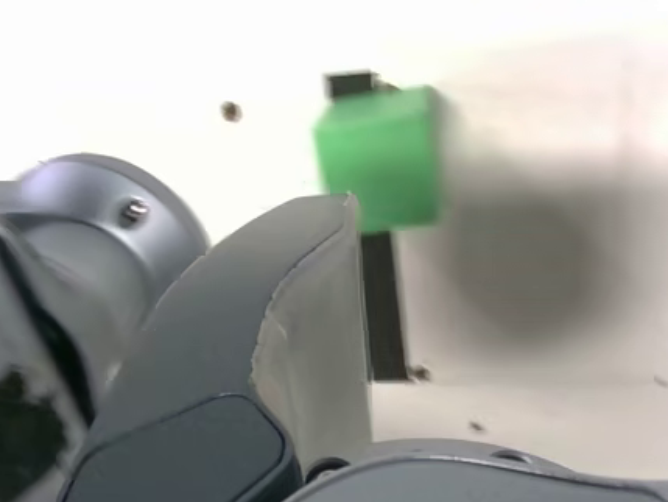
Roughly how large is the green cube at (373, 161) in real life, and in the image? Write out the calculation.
True size ≈ 4.0 cm
Edges: (320, 166), (436, 156)
Size in pixels = sqrt((436 - 320)^2 + (166 - 156)^2) = 116 px
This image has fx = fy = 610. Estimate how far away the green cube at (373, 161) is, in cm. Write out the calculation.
Distance = focal length * true size / size in pixels = 610 * 4.0 / 116 = 21.0 cm
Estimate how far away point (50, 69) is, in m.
0.25
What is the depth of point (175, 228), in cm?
26.3
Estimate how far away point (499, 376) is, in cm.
29.1
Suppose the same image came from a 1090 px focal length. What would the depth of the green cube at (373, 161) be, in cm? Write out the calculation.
Distance = focal length * true size / size in pixels = 1090 * 4.0 / 116 = 37.6 cm
